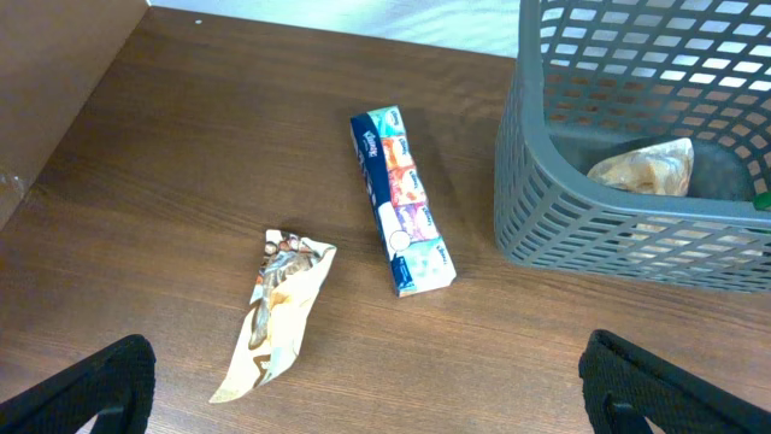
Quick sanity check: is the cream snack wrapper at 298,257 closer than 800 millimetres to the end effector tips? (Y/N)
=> Y.
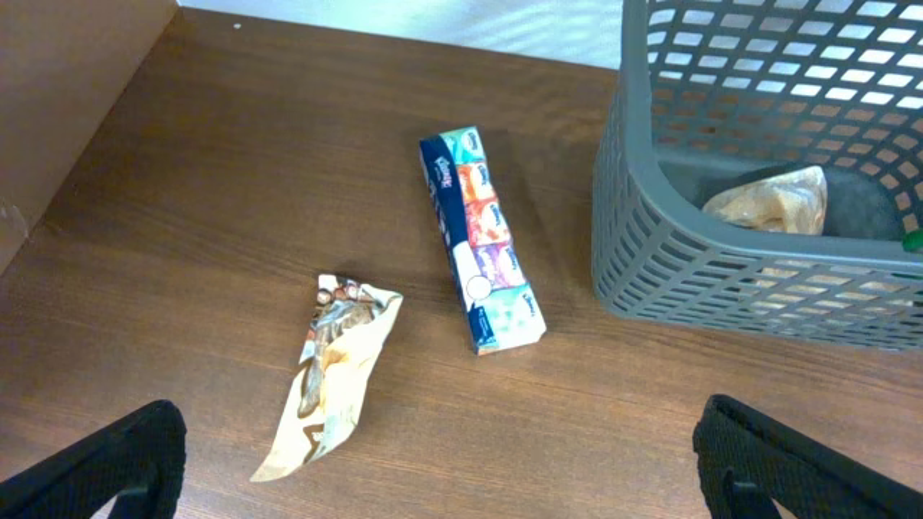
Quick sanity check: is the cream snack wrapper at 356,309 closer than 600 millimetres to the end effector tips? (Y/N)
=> Y.
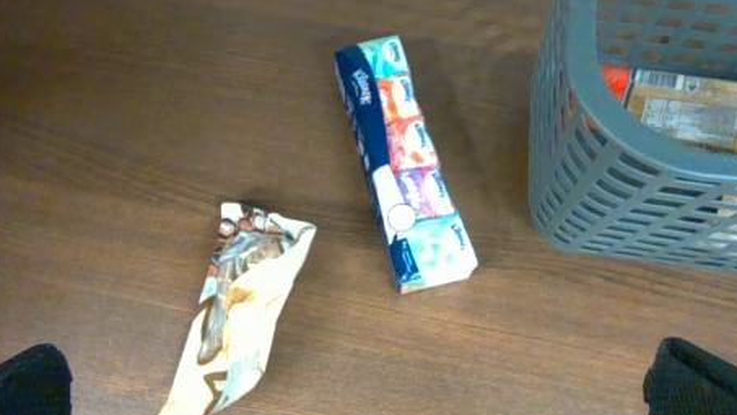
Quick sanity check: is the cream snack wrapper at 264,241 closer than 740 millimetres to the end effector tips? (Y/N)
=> Y.
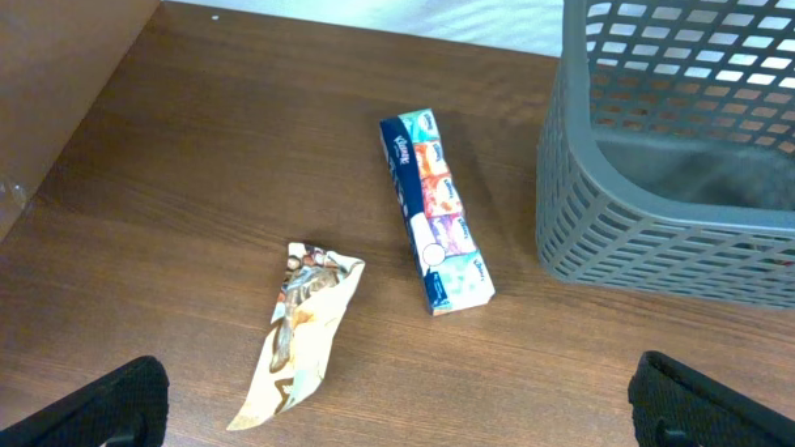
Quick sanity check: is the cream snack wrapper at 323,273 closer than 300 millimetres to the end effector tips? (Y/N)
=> N.
